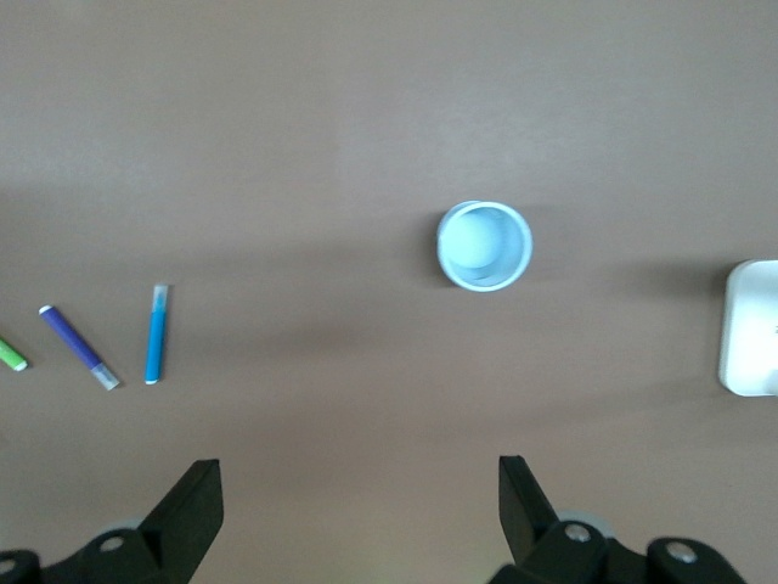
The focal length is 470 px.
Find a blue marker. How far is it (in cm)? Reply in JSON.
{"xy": [50, 313], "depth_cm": 58.5}
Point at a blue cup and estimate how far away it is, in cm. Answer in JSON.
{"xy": [484, 237], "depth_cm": 55.1}
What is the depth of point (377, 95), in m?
0.531
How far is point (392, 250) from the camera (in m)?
0.568
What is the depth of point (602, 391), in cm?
59.8
